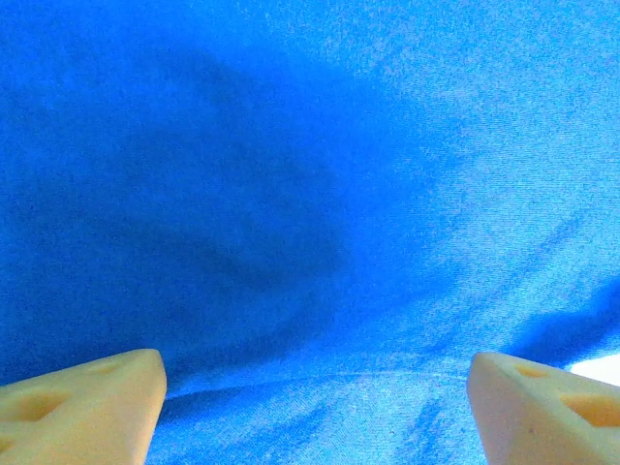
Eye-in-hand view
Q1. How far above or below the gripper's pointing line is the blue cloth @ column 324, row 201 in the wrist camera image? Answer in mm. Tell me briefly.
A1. About 29 millimeters up.

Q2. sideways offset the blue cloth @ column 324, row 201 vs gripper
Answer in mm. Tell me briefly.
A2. 2 millimeters right or so.

